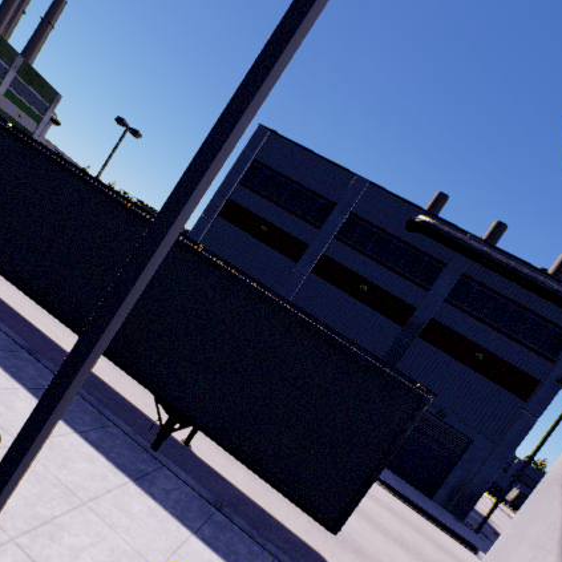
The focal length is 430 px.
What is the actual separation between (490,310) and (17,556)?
2845cm

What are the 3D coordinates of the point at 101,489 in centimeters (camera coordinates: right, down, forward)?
(-251, 293, 538)

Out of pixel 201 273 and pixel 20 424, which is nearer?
pixel 20 424

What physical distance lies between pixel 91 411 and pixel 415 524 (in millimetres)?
15712

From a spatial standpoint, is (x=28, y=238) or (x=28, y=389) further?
(x=28, y=238)

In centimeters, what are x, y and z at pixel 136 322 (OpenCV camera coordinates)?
(-283, 82, 797)

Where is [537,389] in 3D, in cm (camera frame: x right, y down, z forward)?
(1471, 652, 2592)

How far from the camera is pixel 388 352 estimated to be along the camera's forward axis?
27.4m

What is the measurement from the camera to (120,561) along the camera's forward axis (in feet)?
14.2

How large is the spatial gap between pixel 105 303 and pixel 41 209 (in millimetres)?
6747

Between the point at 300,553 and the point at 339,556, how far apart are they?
1653 mm

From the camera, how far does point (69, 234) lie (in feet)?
28.2

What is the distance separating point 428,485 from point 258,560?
23.2m

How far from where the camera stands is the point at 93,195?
870 cm

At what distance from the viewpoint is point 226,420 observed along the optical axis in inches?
288

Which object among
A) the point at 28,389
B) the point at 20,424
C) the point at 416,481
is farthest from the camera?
the point at 416,481

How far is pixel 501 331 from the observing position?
1067 inches

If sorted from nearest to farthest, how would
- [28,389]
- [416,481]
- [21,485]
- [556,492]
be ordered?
[556,492]
[21,485]
[28,389]
[416,481]

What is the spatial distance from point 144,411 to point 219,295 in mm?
4287

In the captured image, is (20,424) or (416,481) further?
(416,481)

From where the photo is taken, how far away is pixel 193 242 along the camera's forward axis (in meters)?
8.20

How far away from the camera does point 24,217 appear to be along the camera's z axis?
29.0 ft

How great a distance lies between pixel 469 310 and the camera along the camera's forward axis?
2762 centimetres
